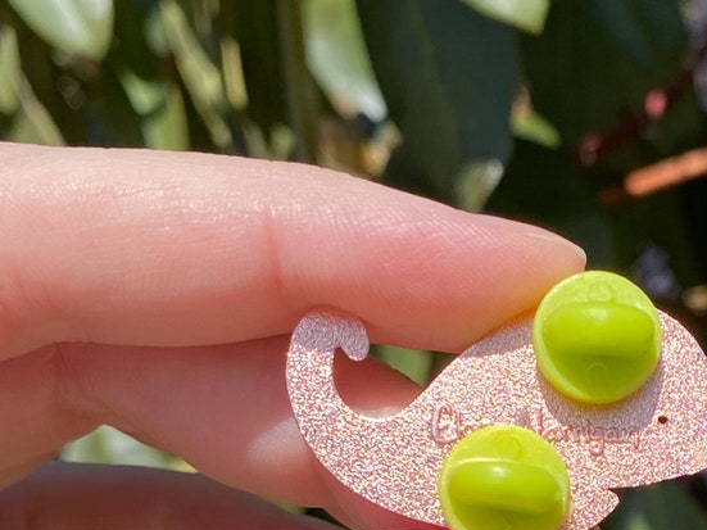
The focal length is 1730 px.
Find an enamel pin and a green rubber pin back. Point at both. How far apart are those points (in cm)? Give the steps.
Enamel pin: at (525, 415), depth ≈ 15.6 cm
Green rubber pin back: at (504, 488), depth ≈ 14.5 cm
Difference in the image plane ≈ 0.6 cm
Depth difference = 15.6 - 14.5 = 1.1 cm
Straight-line distance = √(difference in the image plane² + depth difference²) = √(0.6² + 1.1²) = 1.3 cm
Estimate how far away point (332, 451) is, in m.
0.156
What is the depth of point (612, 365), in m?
0.150
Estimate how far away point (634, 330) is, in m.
0.149
